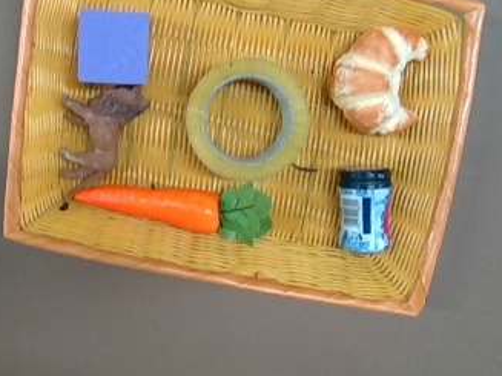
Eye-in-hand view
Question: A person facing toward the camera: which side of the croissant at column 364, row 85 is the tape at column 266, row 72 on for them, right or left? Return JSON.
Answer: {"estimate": "right"}

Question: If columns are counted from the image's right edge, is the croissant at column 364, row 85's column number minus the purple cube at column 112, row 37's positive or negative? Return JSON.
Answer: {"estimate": "negative"}

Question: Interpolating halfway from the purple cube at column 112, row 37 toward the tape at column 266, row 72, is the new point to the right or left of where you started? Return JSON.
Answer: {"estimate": "right"}

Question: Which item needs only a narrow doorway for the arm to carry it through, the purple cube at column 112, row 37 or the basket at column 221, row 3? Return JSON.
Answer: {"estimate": "the purple cube"}

